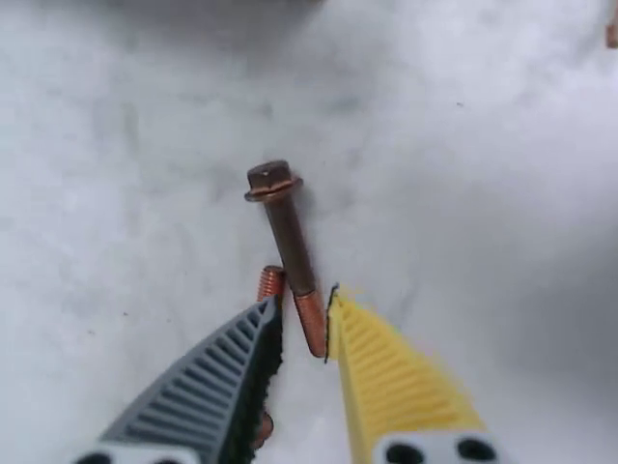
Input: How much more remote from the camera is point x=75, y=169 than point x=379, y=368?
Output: My estimate is 6.5 cm.
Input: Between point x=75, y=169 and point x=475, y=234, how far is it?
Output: 14.8 cm
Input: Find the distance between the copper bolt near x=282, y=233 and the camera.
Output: 15.1 cm.
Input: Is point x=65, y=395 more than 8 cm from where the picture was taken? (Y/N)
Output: Y
